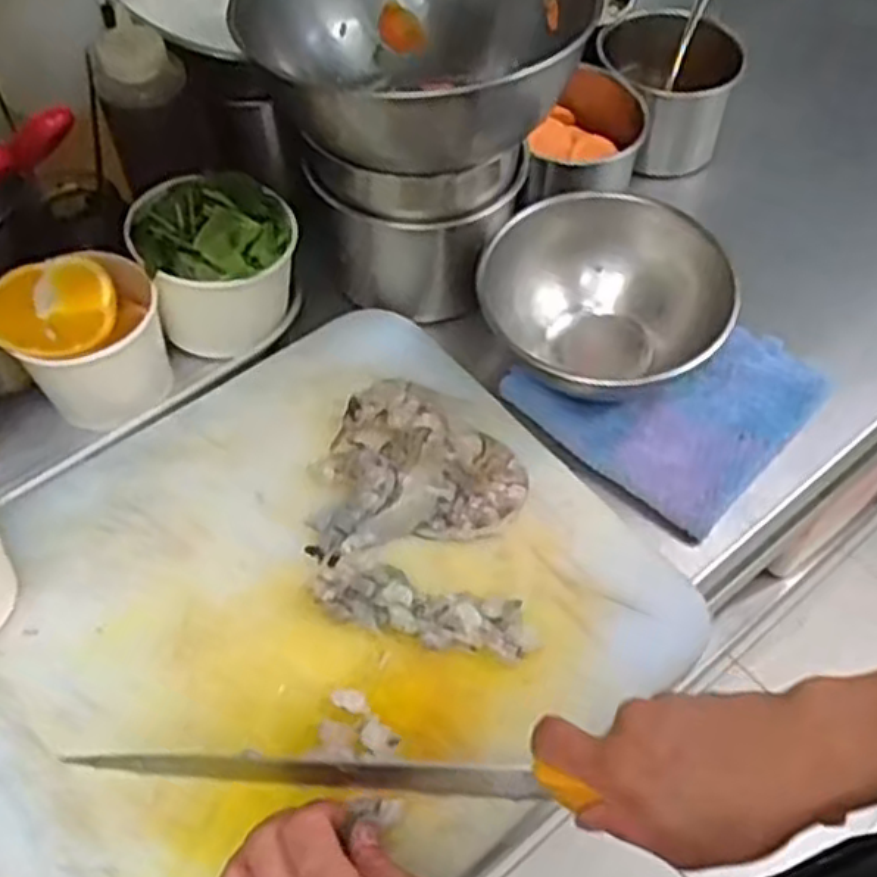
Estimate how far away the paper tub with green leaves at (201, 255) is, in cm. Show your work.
Opposite edges: (211, 173), (211, 361)
True size ≈ 12.8 cm
Size in pixels = 361 - 173 = 188 px
Focal length ≈ 960 px
Distance = focal length · true size / size in pixels = 960 · 12.8 / 188 = 65.4 cm
